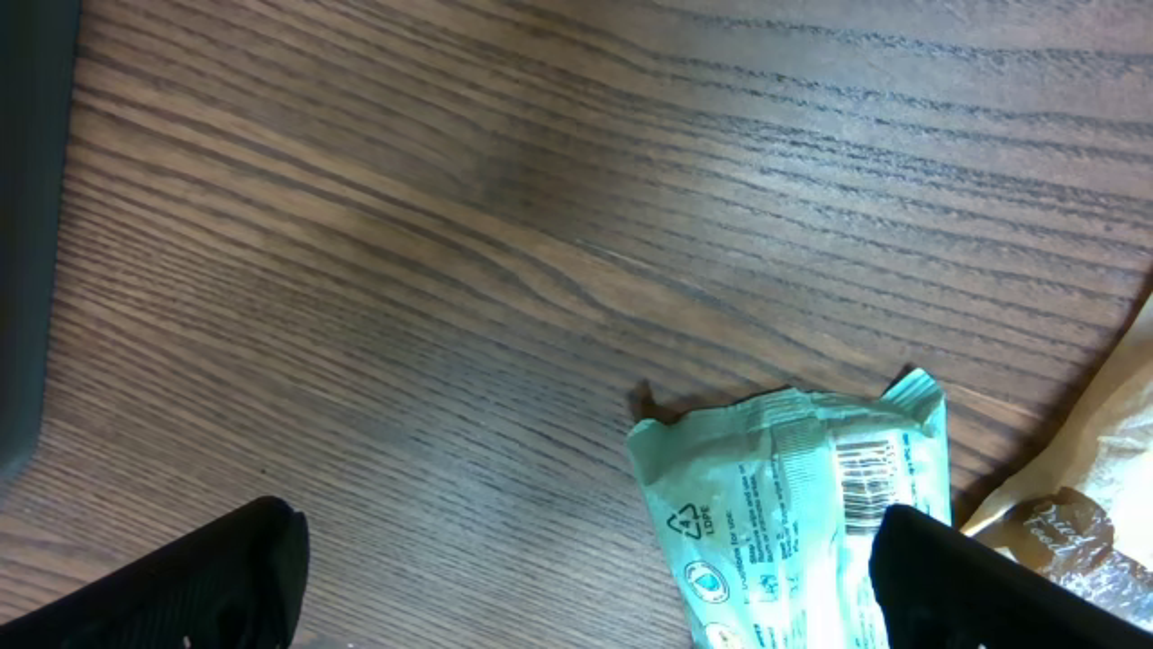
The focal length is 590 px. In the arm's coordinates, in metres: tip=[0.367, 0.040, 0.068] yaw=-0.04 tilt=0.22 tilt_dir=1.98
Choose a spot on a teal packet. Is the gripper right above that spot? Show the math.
Teal packet: pixel (775, 475)
Where the gripper would land: (600, 378)
Error right in the image: about 0.046 m
Error up in the image: about -0.016 m
Image right, in the arm's axes = (cos(yaw), sin(yaw)) = (cos(-0.04), sin(-0.04)) = (0.999, -0.040)
Image up, in the arm's axes = (-sin(yaw), cos(yaw)) = (0.040, 0.999)
Move = error right * image right + error up * image up = 0.046 * (0.999, -0.040) + (-0.016) * (0.040, 0.999) = (0.045, -0.018) m
Goal = tip + move = (0.367, 0.040) + (0.045, -0.018) = (0.412, 0.022) m
Length of the move = sqrt(0.045^2 + (-0.018)^2) = 0.048 m
Lined up (within 0.02 m)? 0.048 >= 0.02, so no
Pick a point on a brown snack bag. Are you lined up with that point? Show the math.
Brown snack bag: pixel (1063, 520)
Where the gripper would land: (600, 378)
Error right in the image: about 0.117 m
Error up in the image: about -0.024 m
Image right, in the arm's axes = (cos(yaw), sin(yaw)) = (cos(-0.04), sin(-0.04)) = (0.999, -0.040)
Image up, in the arm's axes = (-sin(yaw), cos(yaw)) = (0.040, 0.999)
Move = error right * image right + error up * image up = 0.117 * (0.999, -0.040) + (-0.024) * (0.040, 0.999) = (0.116, -0.029) m
Goal = tip + move = (0.367, 0.040) + (0.116, -0.029) = (0.483, 0.011) m
Length of the move = sqrt(0.116^2 + (-0.029)^2) = 0.120 m
Lined up (within 0.02 m)? 0.120 >= 0.02, so no
